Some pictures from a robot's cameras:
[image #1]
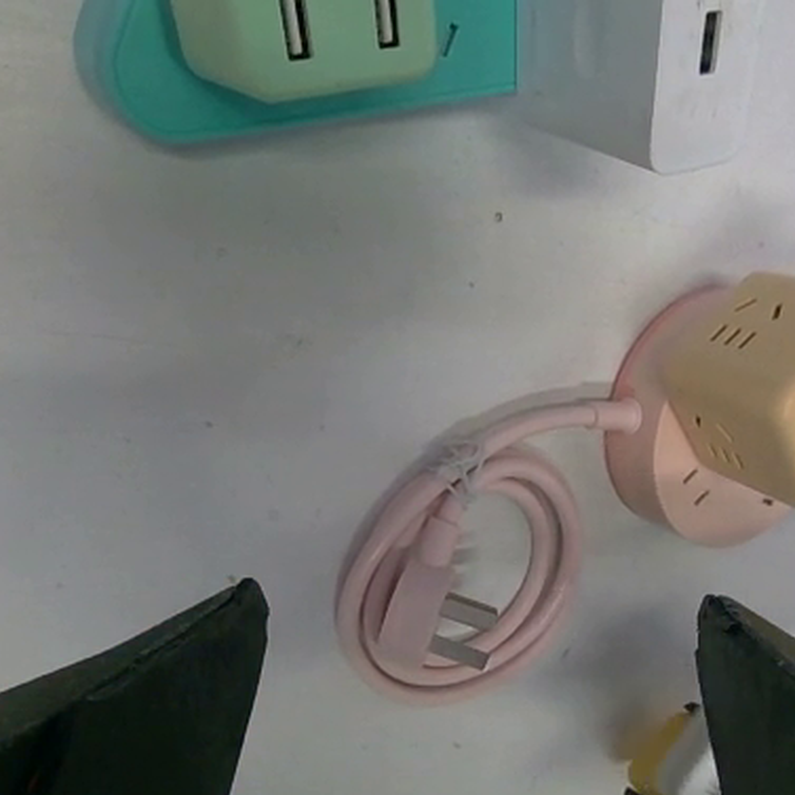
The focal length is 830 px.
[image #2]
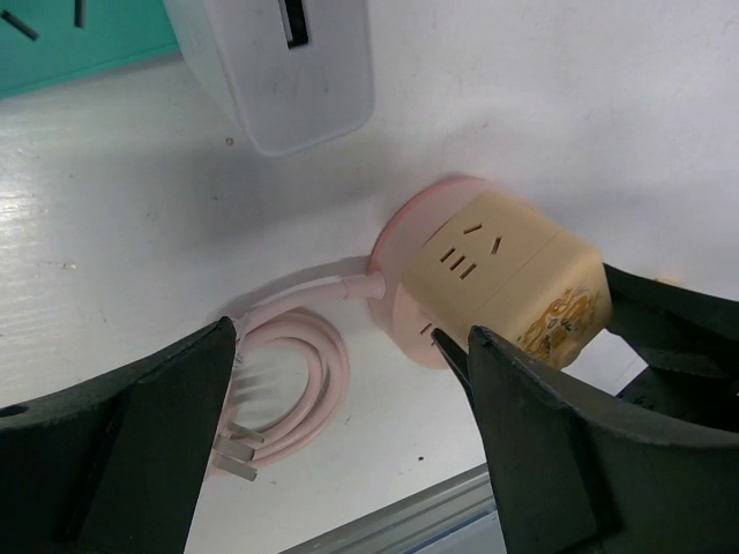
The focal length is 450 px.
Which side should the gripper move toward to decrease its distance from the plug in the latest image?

right

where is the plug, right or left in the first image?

left

